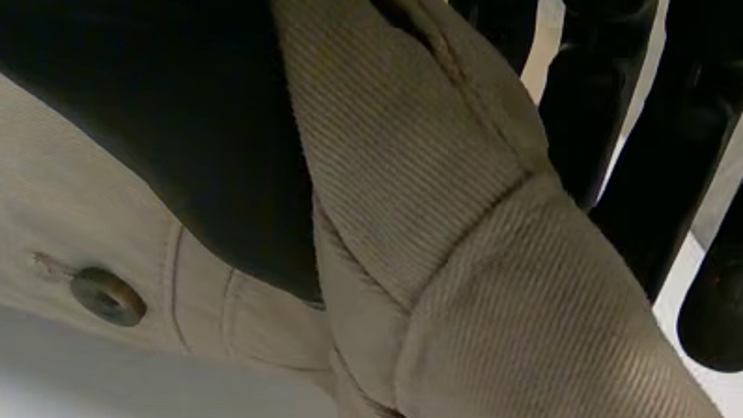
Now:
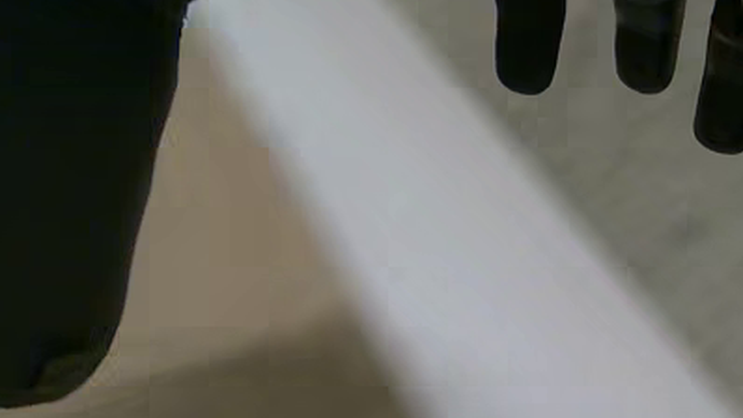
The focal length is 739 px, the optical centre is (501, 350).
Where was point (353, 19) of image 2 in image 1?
hidden
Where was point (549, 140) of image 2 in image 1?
hidden
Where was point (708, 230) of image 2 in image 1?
out of view
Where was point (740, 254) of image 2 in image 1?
out of view
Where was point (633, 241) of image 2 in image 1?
out of view
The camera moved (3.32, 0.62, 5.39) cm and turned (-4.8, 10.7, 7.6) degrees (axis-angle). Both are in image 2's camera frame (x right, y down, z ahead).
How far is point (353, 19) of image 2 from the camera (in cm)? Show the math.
Same point in image 1: hidden, so can't triangulate
Depth by eye ~ 60.2 cm
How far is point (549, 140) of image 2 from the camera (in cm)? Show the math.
Same point in image 1: hidden, so can't triangulate
Depth by eye ~ 67.0 cm
